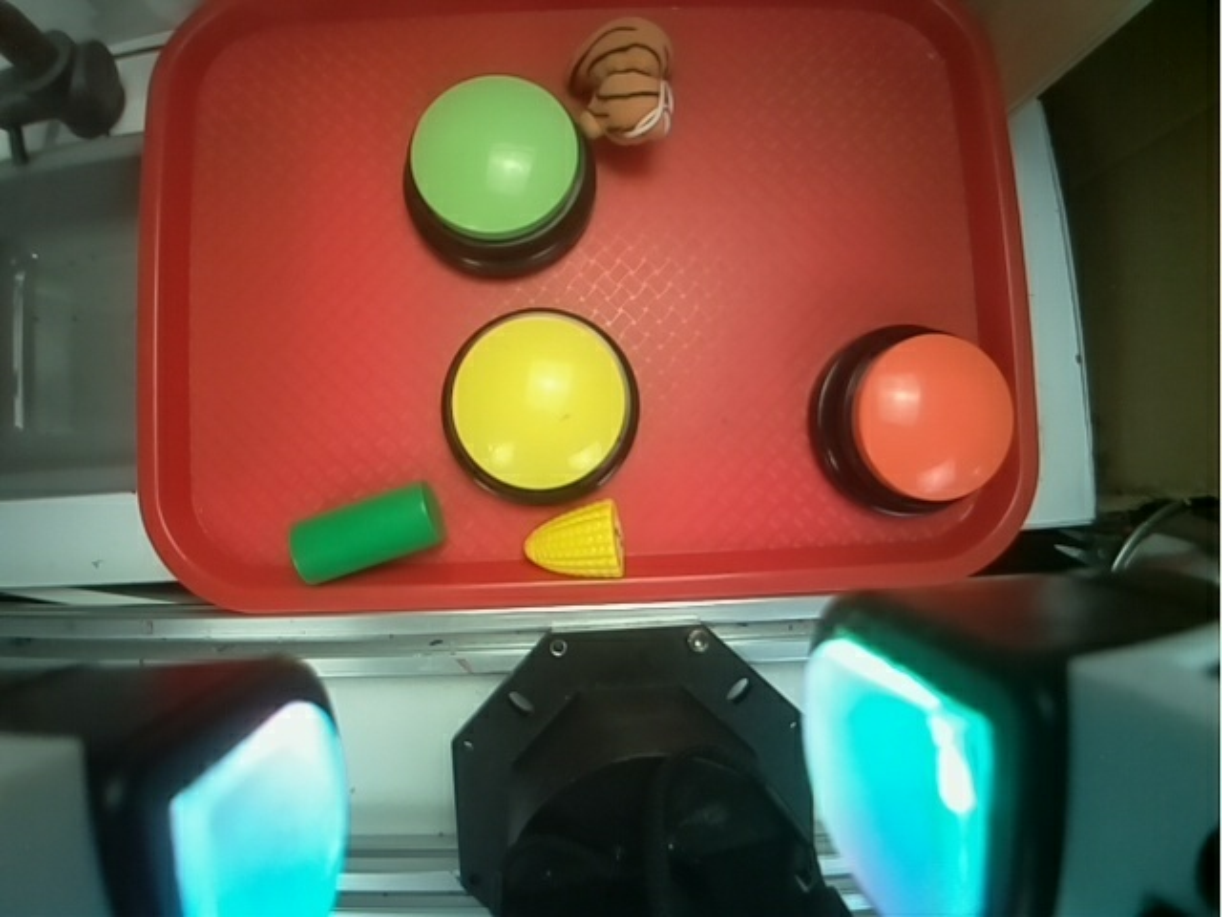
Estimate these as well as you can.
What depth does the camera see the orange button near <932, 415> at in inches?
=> 10.4 inches
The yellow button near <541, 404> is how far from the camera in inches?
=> 10.4 inches
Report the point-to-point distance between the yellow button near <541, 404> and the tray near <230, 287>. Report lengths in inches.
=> 6.5 inches
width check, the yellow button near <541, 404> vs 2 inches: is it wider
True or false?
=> true
